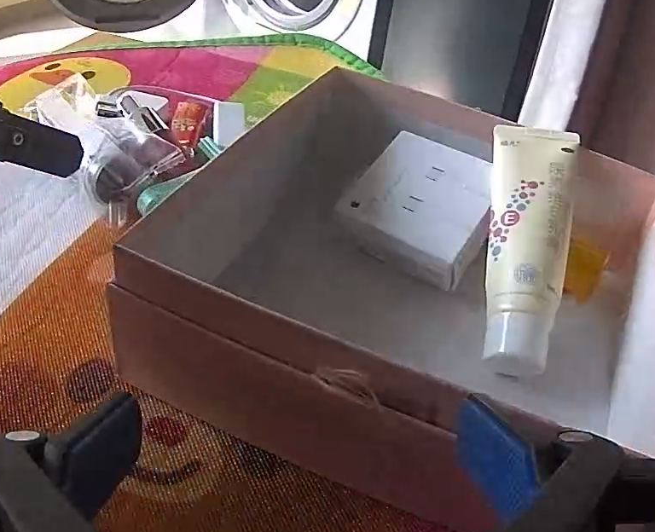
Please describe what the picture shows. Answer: The picture shows a gripper in front of an open pinkish-brown box that holds a white carton, with a pale tube at its right side and a pile of small items on a colourful mat behind it.
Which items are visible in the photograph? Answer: An open box, a squeeze tube, a white carton, an orange object, a colourful mat, assorted small items and parts of a gripper are visible.
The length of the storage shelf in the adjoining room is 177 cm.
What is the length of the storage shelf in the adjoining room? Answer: The storage shelf in the adjoining room is 177 cm long.
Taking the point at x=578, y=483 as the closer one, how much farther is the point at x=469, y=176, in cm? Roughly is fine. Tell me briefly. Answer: Roughly 25 centimetres farther from the camera.
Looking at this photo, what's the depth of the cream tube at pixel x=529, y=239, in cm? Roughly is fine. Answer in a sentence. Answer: It's about 28 centimetres away.
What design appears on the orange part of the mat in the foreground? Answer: A cartoon smiling face appears on the orange part of the mat.
